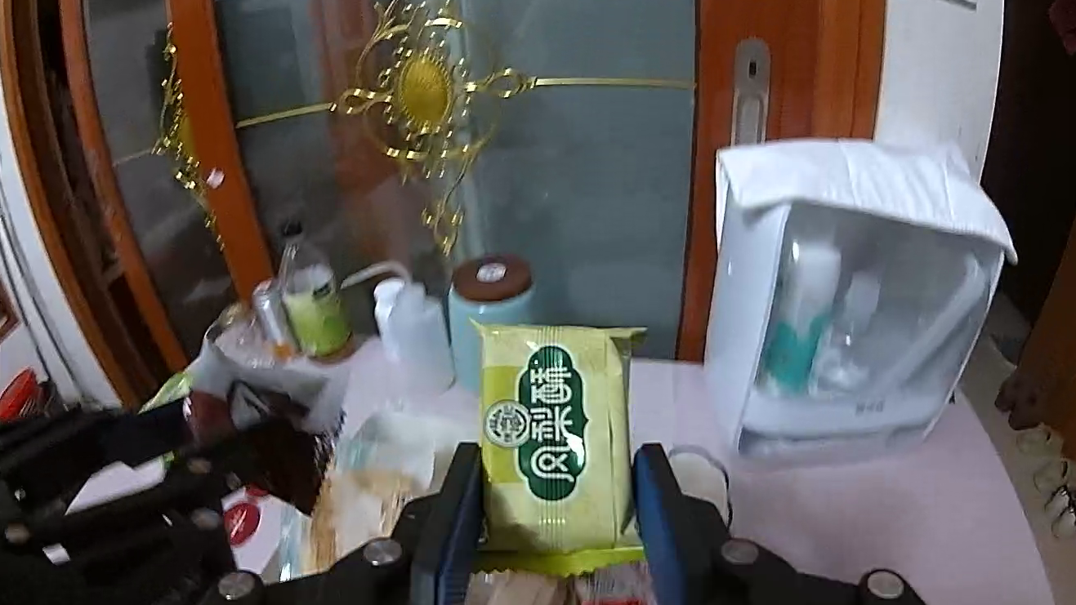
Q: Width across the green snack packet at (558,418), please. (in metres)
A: Roughly 0.035 metres.
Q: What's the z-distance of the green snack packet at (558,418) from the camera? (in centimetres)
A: Roughly 11.4 centimetres.
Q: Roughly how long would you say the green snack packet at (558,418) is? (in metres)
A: Roughly 0.055 metres.
